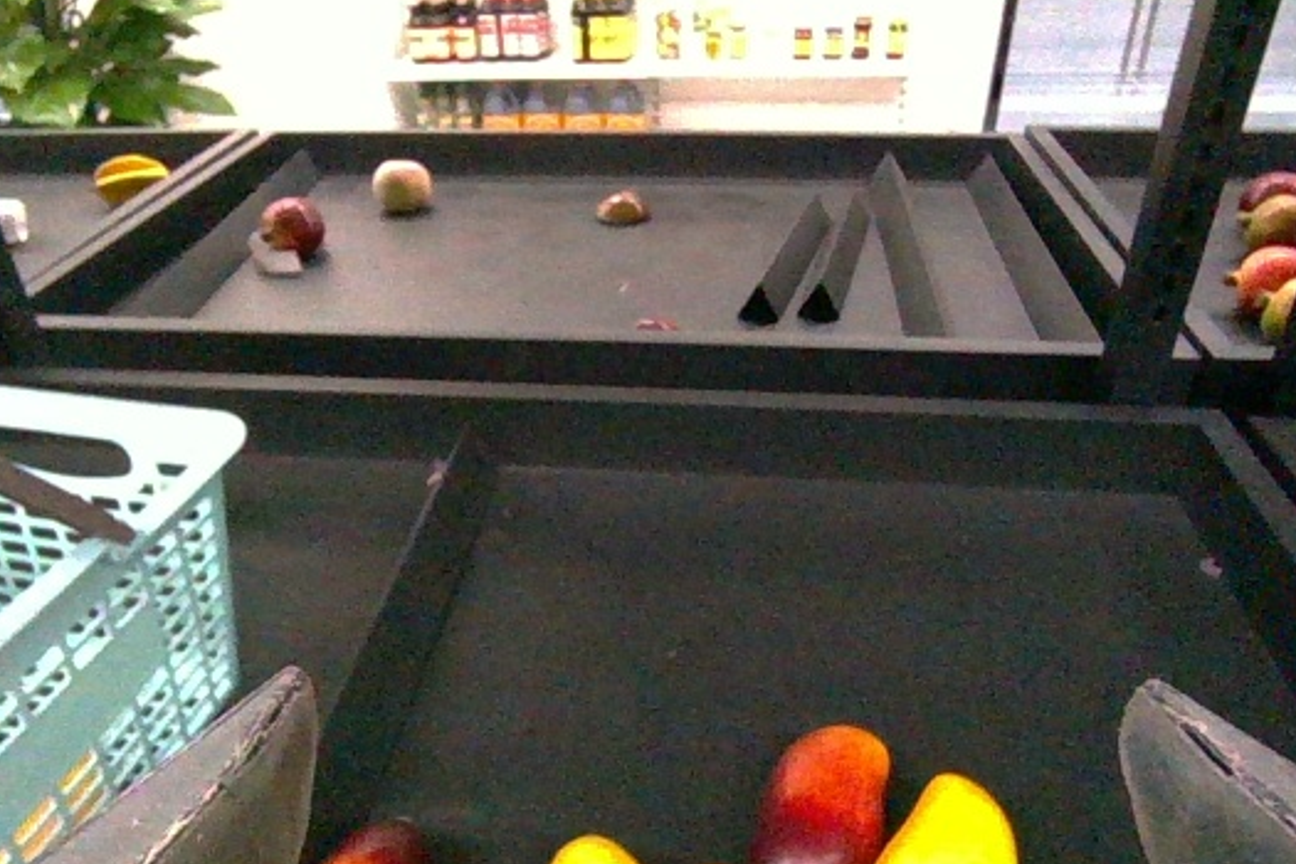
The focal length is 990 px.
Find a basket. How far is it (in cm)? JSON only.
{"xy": [58, 650], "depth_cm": 44.2}
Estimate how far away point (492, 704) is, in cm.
64.3
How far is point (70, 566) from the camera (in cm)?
44.7
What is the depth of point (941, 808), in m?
0.51
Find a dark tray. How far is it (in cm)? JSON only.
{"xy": [936, 307], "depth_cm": 108.2}
